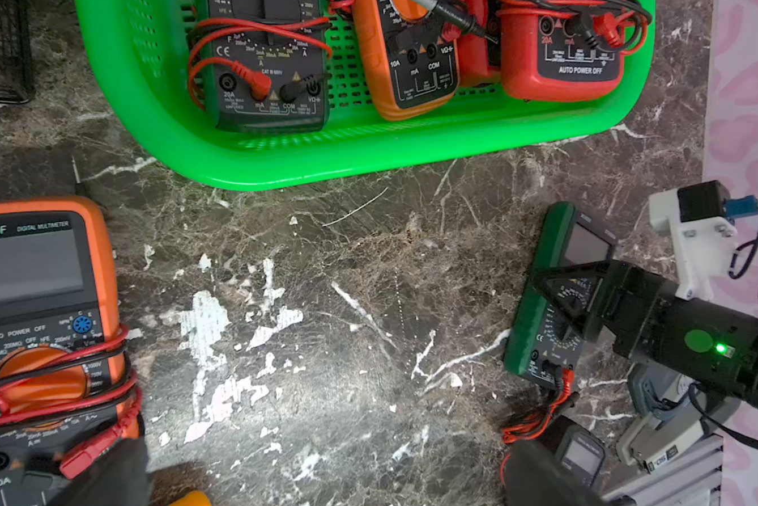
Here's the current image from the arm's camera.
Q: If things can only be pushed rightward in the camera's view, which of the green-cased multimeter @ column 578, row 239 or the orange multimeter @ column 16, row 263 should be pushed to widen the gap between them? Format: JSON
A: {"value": "the green-cased multimeter"}
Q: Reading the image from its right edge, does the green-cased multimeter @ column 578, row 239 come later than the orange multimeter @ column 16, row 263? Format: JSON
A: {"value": "no"}
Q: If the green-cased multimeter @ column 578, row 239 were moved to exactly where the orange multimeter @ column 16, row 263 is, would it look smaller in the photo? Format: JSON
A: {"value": "no"}
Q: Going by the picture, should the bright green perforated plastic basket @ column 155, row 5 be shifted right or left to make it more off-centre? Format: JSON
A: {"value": "left"}
